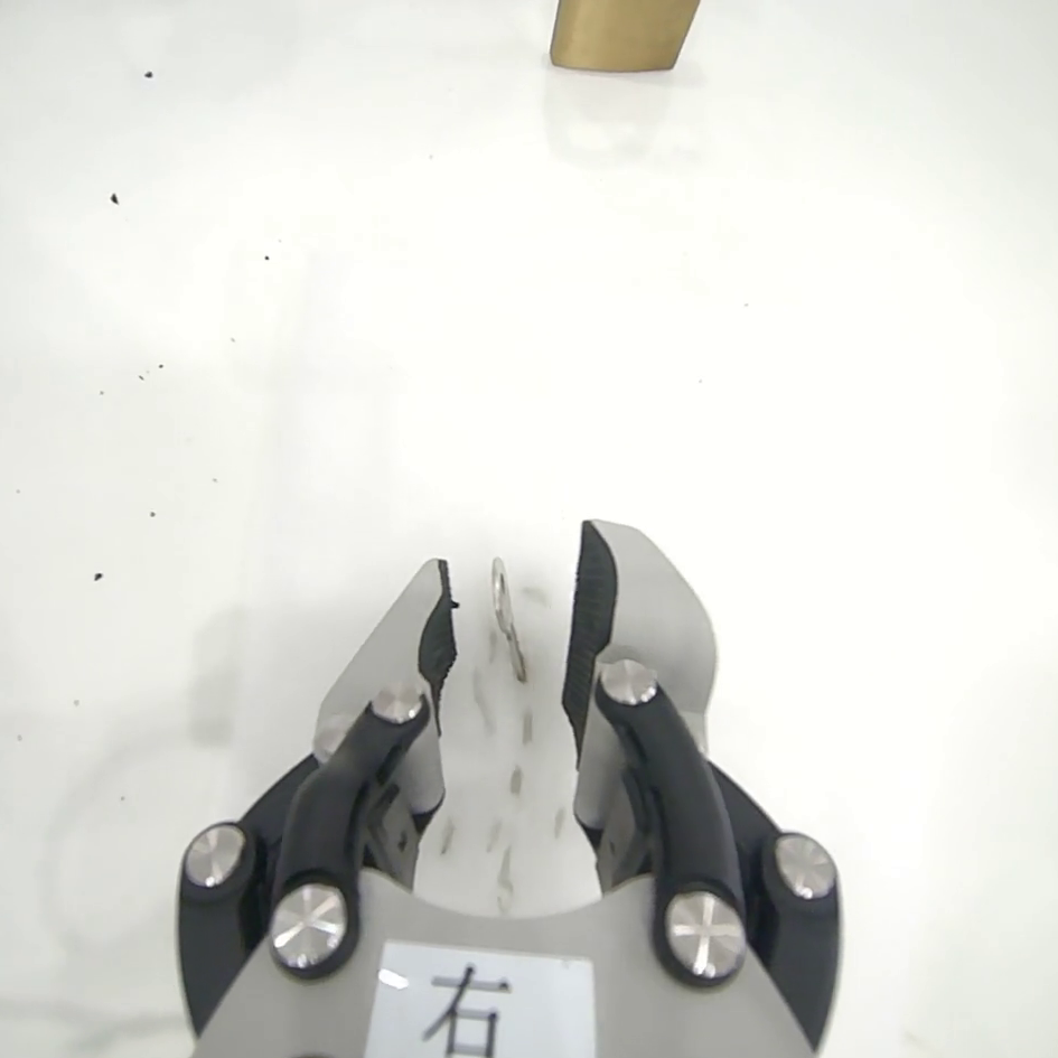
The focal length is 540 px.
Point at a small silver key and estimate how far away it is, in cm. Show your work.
Location: (508, 628)
Opposite edges: (493, 560), (519, 681)
Apparent size = √((519 - 493)² + (681 - 560)²) = 124 px
Actual size ≈ 3.4 cm
Distance from the camera = focal length × actual size / apparent size = 540 × 3.4 / 124 = 14.8 cm
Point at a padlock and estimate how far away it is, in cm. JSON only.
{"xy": [621, 31], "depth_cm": 16.6}
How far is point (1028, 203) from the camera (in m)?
0.183
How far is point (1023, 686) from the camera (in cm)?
15.7
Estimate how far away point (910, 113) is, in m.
0.185
